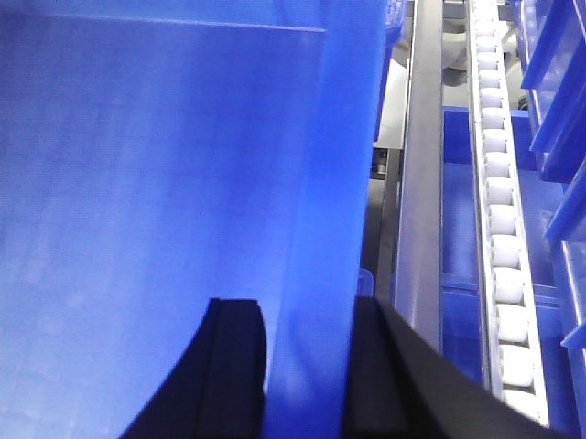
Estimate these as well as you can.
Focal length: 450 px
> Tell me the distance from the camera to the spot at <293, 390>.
87 mm.
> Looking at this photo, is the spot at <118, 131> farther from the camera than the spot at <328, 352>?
Yes.
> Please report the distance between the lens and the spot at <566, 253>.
475 mm.
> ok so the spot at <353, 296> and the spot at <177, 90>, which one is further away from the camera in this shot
The spot at <177, 90>.
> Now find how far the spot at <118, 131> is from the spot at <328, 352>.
252 mm.
